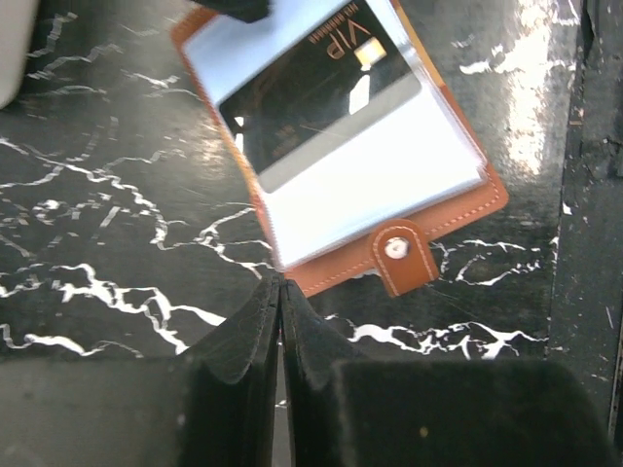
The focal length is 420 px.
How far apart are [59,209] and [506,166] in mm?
254

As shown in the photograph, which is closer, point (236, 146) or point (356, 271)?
point (356, 271)

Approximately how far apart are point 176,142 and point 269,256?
8.2 cm

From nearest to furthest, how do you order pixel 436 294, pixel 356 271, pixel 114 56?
pixel 356 271 < pixel 436 294 < pixel 114 56

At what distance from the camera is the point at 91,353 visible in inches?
10.42

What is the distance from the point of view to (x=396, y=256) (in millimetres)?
168

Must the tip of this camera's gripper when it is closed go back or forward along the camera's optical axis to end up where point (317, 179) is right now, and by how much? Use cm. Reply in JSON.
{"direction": "forward", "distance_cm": 4.7}

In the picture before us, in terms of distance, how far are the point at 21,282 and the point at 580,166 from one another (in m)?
0.332

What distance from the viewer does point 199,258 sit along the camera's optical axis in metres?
0.236

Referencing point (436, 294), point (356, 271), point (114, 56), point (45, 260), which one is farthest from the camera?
point (45, 260)

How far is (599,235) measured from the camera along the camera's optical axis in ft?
0.655

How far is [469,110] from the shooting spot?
0.635ft

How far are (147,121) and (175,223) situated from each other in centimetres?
6.0

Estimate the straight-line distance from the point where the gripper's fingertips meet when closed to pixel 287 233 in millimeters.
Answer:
52

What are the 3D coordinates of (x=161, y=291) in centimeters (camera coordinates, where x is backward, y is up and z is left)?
(-24.5, -3.5, 9.0)

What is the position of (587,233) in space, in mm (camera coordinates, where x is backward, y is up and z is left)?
(-201, 0, -127)

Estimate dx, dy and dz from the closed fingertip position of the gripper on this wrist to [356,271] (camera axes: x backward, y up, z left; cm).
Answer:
(-3.8, 0.2, -3.2)

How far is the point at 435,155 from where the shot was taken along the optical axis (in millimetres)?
179

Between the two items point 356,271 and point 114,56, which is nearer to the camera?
point 356,271

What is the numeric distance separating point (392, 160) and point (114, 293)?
18.6 cm

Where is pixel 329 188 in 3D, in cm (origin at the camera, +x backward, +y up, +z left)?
(-19.3, 2.1, -0.8)

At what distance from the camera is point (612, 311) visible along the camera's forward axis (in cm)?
20.2

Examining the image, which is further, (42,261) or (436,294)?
(42,261)

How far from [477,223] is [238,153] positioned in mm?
121

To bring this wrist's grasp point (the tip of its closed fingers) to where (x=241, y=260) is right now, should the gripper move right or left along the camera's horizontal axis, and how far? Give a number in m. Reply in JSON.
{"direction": "left", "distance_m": 0.026}

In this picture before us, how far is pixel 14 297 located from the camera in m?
0.275

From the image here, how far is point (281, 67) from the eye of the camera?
0.201 meters
